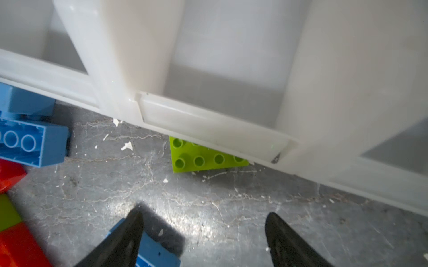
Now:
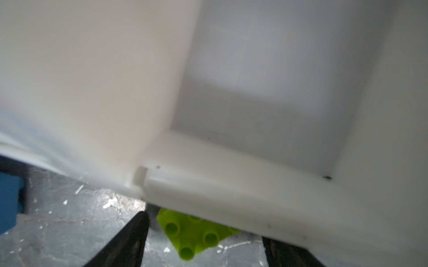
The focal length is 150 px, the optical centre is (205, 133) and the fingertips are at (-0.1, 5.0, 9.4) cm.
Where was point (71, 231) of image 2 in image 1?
[99, 169]
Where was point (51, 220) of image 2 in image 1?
[85, 160]
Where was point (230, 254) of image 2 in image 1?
[211, 183]
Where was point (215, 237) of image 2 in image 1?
[202, 161]
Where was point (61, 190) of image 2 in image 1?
[93, 138]
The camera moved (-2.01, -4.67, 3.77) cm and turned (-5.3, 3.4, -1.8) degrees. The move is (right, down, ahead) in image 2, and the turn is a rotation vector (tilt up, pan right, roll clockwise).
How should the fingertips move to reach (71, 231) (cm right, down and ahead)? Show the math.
In image 1: (99, 169)
Lens distortion: small
With the camera's turn undone = (99, 169) rotated by (5.3, -3.4, 1.8) degrees = (86, 152)
Shift in y = 152 - 231 = -79 px
Pixels from centre = 152 - 133 = 19 px
Depth = (focal length · move down - pixels from centre · move ahead) / shift = (150 · (-4.67) - 19 · 3.77) / (-79) = (-700.5 - 71.63) / (-79) = -772.13 / (-79) = 9.8 cm
Right of the camera ≈ -8.7 cm
Down from the camera ≈ 6.1 cm
Offset = (right, down, depth) - fingertips = (-8.7, 6.1, 9.8) - (-0.1, 5.0, 9.4) = (-8.6, 1.1, 0.4) cm
Is that point where the fingertips would close? no
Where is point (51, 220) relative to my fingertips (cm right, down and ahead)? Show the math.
In image 1: (85, 160)
Lens distortion: small
With the camera's turn undone = (85, 160) rotated by (5.3, -3.4, 1.8) degrees = (71, 143)
Shift in y = 143 - 220 = -77 px
Pixels from centre = 143 - 133 = 10 px
Depth = (focal length · move down - pixels from centre · move ahead) / shift = (150 · (-4.67) - 10 · 3.77) / (-77) = (-700.5 - 37.7) / (-77) = -738.2 / (-77) = 9.6 cm
Right of the camera ≈ -9.9 cm
Down from the camera ≈ 5.3 cm
Offset = (right, down, depth) - fingertips = (-9.9, 5.3, 9.6) - (-0.1, 5.0, 9.4) = (-9.8, 0.3, 0.2) cm
Is that point where the fingertips would close? no
